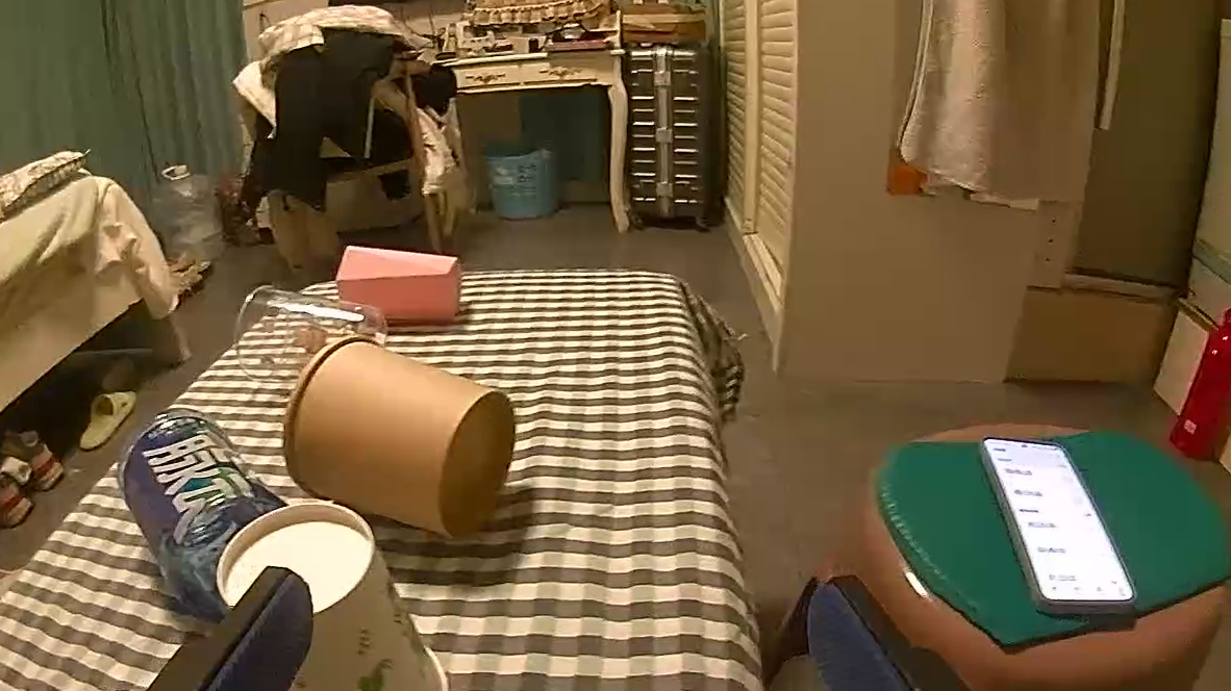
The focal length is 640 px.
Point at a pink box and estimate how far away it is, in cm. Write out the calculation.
Location: (409, 286)
Edges: (394, 322), (401, 251)
Size in the image = √((401 − 394)² + (322 − 251)²) = 71 px
Actual size ≈ 5.8 cm
Depth = focal length × actual size ÷ size in the image = 640 × 5.8 ÷ 71 = 52.3 cm
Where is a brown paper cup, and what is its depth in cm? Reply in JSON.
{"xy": [393, 436], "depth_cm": 27.1}
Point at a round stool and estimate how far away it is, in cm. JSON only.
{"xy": [1058, 686], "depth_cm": 24.1}
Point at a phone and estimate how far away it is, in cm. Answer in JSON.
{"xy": [1070, 559], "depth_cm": 28.3}
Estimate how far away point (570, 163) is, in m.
2.626
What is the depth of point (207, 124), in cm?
284.6
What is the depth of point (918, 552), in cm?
32.6
